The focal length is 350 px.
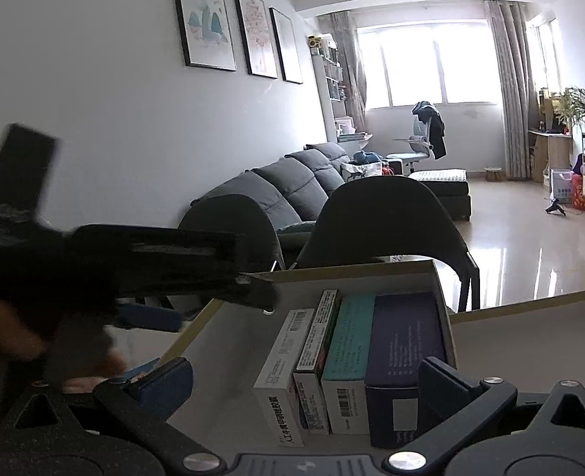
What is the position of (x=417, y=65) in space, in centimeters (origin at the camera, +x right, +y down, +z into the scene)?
(159.3, -230.5, 401.0)

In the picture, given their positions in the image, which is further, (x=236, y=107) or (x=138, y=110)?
(x=236, y=107)

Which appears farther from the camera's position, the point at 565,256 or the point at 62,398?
the point at 565,256

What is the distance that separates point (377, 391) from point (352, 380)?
0.030m

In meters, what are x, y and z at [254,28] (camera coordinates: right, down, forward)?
(-0.281, -1.502, 2.181)

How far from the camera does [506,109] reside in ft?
12.210

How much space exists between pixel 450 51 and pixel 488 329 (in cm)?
467.0

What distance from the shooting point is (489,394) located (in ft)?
0.243

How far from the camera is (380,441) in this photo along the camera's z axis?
0.266 m

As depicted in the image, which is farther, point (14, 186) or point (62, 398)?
point (14, 186)

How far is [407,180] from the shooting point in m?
1.001

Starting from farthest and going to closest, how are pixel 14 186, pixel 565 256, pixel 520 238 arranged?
1. pixel 520 238
2. pixel 565 256
3. pixel 14 186

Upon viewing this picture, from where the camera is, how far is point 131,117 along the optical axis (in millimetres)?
1170

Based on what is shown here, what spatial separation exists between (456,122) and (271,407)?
15.406 ft

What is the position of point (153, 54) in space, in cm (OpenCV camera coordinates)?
(-59.0, -79.8, 127.1)

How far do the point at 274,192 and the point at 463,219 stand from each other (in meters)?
1.878

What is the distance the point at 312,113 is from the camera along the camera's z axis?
3.412 m

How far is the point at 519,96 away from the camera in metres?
3.618

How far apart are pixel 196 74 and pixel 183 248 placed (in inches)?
67.43

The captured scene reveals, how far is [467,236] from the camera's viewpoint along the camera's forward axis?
2.557m

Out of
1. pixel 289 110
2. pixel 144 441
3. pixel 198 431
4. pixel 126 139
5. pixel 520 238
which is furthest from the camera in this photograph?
pixel 289 110

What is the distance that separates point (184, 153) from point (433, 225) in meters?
1.077

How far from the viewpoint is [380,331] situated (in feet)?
1.037
